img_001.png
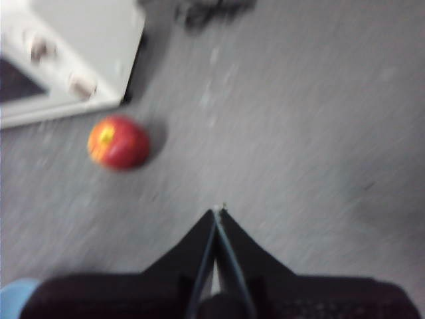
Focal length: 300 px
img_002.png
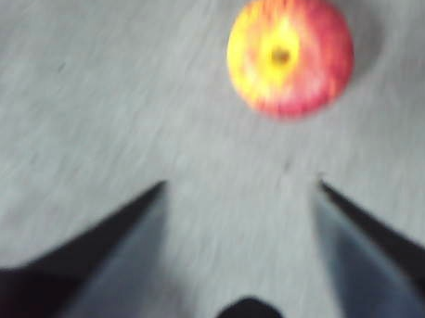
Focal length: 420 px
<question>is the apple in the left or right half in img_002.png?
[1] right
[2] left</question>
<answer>[1] right</answer>
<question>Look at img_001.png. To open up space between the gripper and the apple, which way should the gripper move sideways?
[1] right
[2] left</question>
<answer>[1] right</answer>
